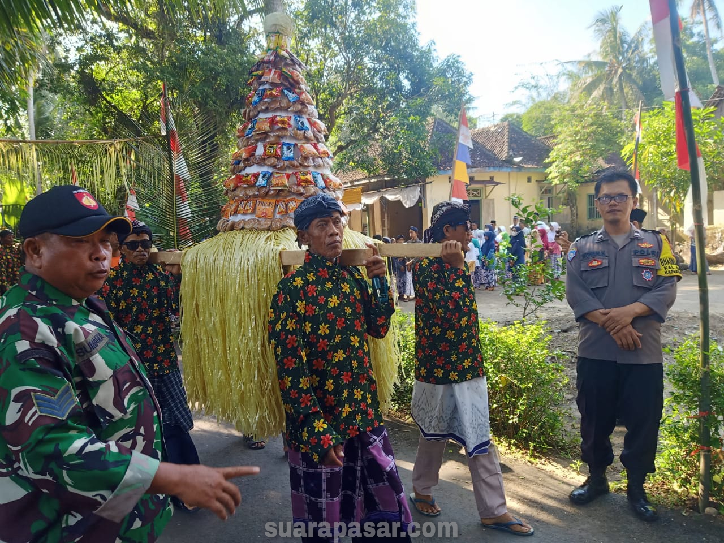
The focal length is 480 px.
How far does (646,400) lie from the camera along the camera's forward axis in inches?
103

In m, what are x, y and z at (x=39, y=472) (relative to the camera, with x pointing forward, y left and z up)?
(1.06, 0.72, -0.45)

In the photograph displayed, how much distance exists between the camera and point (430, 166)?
11773 mm

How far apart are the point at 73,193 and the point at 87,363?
0.45 meters

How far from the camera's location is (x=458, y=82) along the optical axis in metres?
12.2

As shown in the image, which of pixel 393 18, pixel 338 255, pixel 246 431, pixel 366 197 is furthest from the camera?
pixel 366 197

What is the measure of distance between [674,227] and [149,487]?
54.4 ft

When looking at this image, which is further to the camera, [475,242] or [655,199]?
[655,199]

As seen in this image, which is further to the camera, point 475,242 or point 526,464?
point 475,242

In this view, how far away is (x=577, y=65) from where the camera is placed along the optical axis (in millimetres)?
29016

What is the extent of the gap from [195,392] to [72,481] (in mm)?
1778

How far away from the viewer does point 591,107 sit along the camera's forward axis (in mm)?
18688

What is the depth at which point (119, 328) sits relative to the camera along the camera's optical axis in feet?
4.59

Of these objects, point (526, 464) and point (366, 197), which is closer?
point (526, 464)

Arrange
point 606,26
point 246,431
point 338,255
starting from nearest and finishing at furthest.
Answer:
point 338,255, point 246,431, point 606,26

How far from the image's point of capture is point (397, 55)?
11.4 m

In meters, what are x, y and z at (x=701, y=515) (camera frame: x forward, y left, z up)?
(2.61, -1.85, -1.33)

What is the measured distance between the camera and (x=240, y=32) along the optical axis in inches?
388

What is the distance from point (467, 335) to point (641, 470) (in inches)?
49.0

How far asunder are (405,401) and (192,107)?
22.3ft

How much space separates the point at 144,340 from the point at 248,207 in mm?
1002

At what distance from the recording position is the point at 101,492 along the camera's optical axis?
3.51 ft

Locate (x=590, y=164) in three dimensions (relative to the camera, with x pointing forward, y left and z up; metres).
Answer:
(18.67, -8.92, 4.16)
